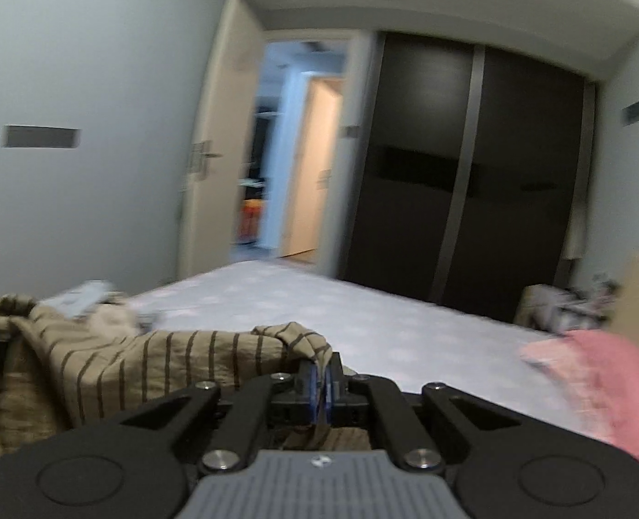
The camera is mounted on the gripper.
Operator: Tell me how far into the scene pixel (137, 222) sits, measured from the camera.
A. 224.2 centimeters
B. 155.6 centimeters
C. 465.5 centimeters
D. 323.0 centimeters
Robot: B
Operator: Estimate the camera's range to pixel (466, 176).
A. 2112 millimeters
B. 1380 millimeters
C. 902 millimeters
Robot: A
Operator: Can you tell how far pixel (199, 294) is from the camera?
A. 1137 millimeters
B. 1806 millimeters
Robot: A
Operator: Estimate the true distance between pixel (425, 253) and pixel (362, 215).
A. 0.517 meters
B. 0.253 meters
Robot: A
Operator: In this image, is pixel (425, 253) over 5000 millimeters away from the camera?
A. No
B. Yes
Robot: A
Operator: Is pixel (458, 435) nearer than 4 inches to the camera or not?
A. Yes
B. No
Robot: A
